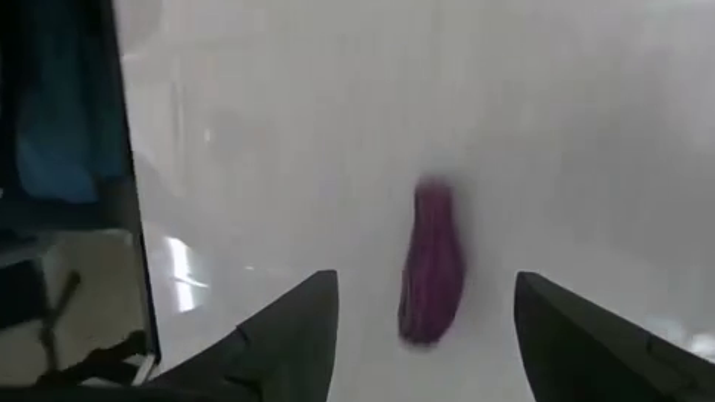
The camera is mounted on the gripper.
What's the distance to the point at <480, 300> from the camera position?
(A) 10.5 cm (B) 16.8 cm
B
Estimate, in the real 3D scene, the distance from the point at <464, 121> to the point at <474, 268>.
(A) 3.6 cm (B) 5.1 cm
B
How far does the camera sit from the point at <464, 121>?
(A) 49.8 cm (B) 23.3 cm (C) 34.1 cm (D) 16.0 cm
D
